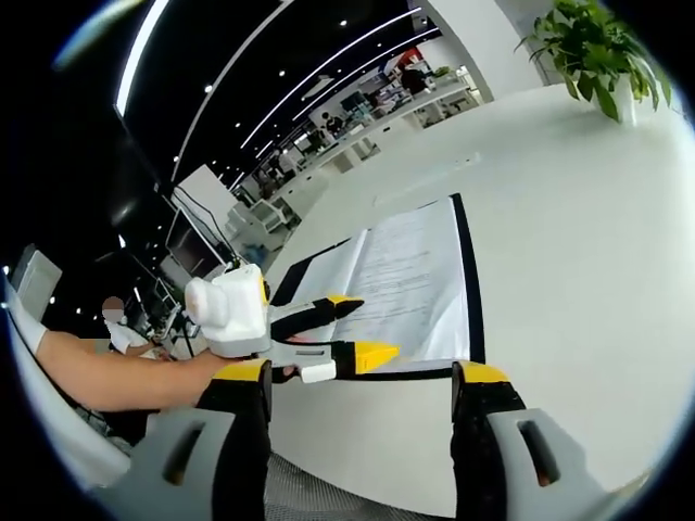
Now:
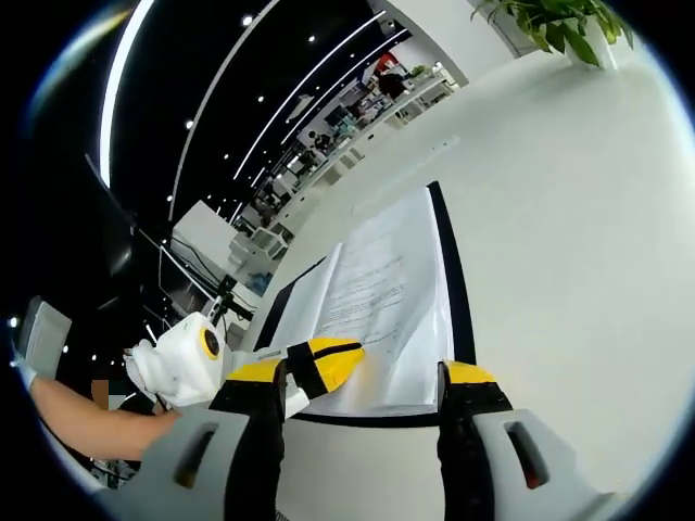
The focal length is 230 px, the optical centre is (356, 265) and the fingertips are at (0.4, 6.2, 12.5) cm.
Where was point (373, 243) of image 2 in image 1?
[400, 236]
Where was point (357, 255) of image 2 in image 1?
[385, 243]
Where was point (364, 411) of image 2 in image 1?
[394, 368]
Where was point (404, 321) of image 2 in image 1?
[431, 302]
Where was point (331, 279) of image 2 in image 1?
[358, 260]
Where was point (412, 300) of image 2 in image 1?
[439, 286]
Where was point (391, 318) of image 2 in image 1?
[419, 298]
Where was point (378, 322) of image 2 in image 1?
[407, 300]
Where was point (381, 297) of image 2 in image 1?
[409, 281]
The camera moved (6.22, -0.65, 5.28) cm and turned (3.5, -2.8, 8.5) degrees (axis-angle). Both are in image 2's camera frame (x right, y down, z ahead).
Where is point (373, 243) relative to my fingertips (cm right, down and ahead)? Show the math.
In image 1: (400, 236)
Lens distortion: small
Without the rotation = (400, 236) rotated by (-3.5, 2.8, -8.5) degrees = (408, 243)
Disparity in x = 408 − 373 = 35 px
Pixels from centre = 408 − 356 = 52 px
Depth = (focal length × move right − pixels from centre × move ahead) ÷ disparity = (230 × 6.22 − 52 × 5.28) ÷ 35 = (1430.6 − 274.56) ÷ 35 = 1156.04 ÷ 35 = 33.0 cm
Right of the camera = (x − centre x) × depth ÷ focal length = (373 − 356) × 33.0 ÷ 230 = 2.4 cm
Down from the camera = (y − centre y) × depth ÷ focal length = (243 − 265) × 33.0 ÷ 230 = -3.2 cm
Offset = (right, down, depth) − fingertips = (2.4, -3.2, 33.0) − (0.4, 6.2, 12.5) = (2.0, -9.4, 20.5) cm
Between the fingers? no
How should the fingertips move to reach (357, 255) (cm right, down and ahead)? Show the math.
In image 1: (385, 243)
Lens distortion: small
Without the rotation = (385, 243) rotated by (-3.5, 2.8, -8.5) degrees = (394, 252)
Disparity in x = 394 − 357 = 37 px
Pixels from centre = 394 − 356 = 38 px
Depth = (focal length × move right − pixels from centre × move ahead) ÷ disparity = (230 × 6.22 − 38 × 5.28) ÷ 37 = (1430.6 − 200.64) ÷ 37 = 1229.96 ÷ 37 = 33.2 cm
Right of the camera = (x − centre x) × depth ÷ focal length = (357 − 356) × 33.2 ÷ 230 = 0.1 cm
Down from the camera = (y − centre y) × depth ÷ focal length = (255 − 265) × 33.2 ÷ 230 = -1.4 cm
Offset = (right, down, depth) − fingertips = (0.1, -1.4, 33.2) − (0.4, 6.2, 12.5) = (-0.3, -7.6, 20.7) cm
Between the fingers? no
